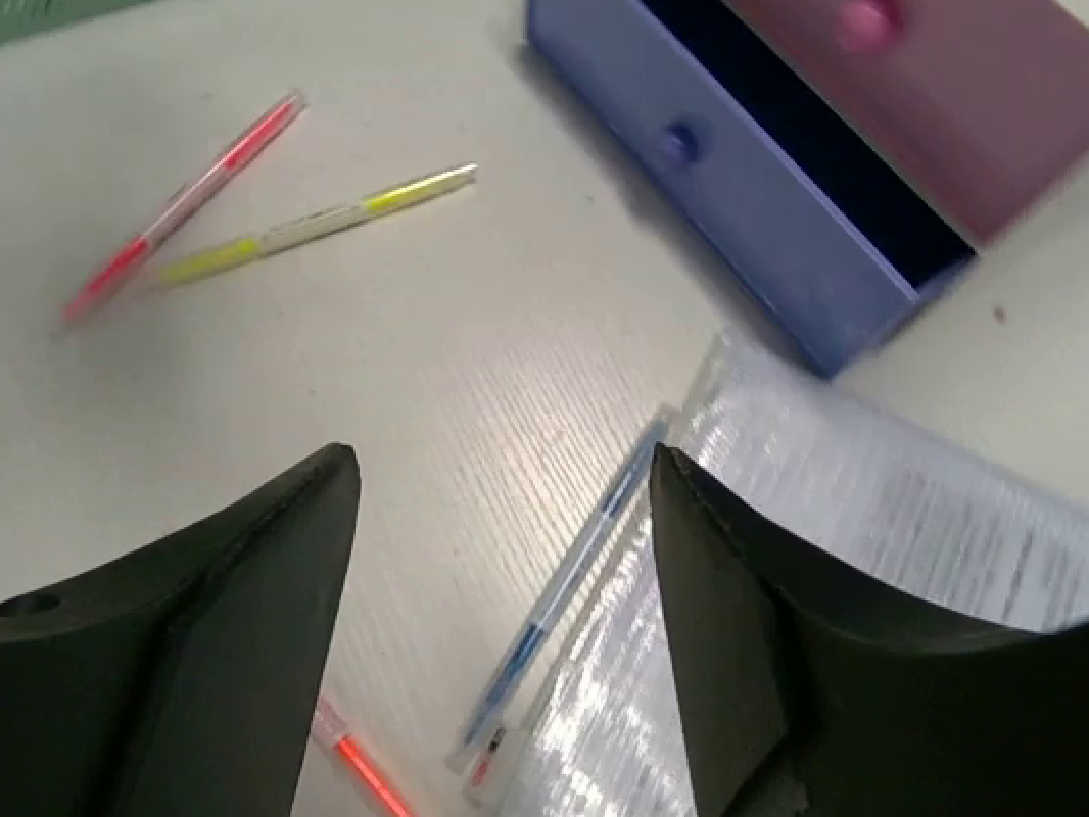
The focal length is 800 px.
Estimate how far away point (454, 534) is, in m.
0.302
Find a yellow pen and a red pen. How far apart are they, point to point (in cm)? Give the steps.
Yellow pen: pixel (301, 231), depth ≈ 34.5 cm
Red pen: pixel (107, 282), depth ≈ 33.6 cm
Difference in the image plane ≈ 8.3 cm
Depth difference = 34.5 - 33.6 = 0.9 cm
Total distance = sqrt(difference in the image plane^2 + depth difference^2) = sqrt(8.3^2 + 0.9^2) = 8.3 cm
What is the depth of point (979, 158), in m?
0.247
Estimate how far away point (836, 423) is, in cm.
32.3
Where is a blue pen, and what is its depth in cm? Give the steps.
Location: (583, 550)
Edges: (453, 769), (668, 410)
Size in pixels = sqrt((668 - 453)^2 + (769 - 410)^2) = 418 px
Actual size ≈ 15.4 cm
Distance from the camera = focal length * actual size / size in pixels = 800 * 15.4 / 418 = 29.5 cm
